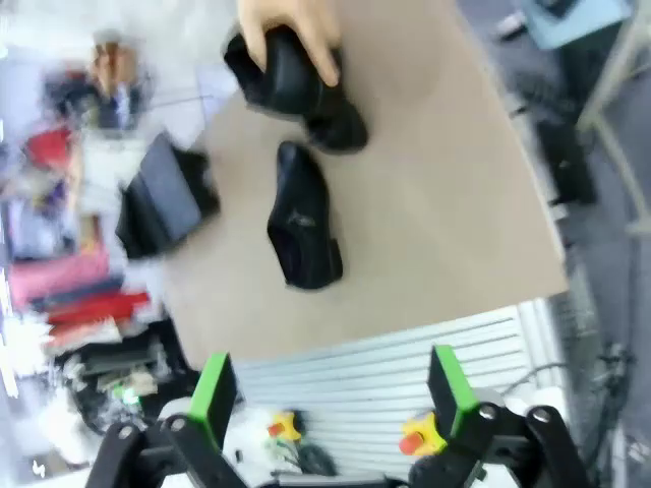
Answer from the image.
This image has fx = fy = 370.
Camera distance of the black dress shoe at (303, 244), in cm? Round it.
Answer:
59
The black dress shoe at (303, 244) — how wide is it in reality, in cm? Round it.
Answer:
10
